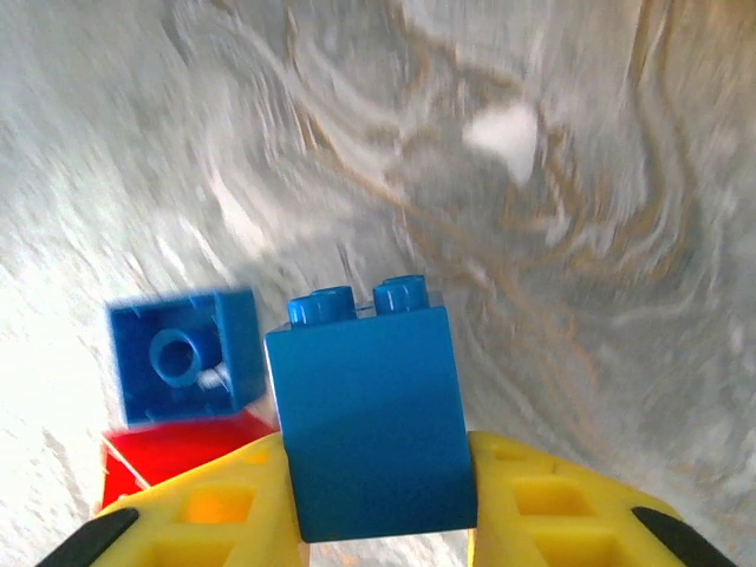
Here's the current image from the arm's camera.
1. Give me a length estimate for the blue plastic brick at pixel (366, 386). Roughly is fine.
Physically, the blue plastic brick at pixel (366, 386) is about 45 millimeters in length.
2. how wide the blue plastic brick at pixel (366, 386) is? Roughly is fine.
Measured across, the blue plastic brick at pixel (366, 386) comes to 31 millimeters.
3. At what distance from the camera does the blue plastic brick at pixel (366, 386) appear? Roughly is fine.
The distance from the camera to the blue plastic brick at pixel (366, 386) comes out to 79 millimeters.
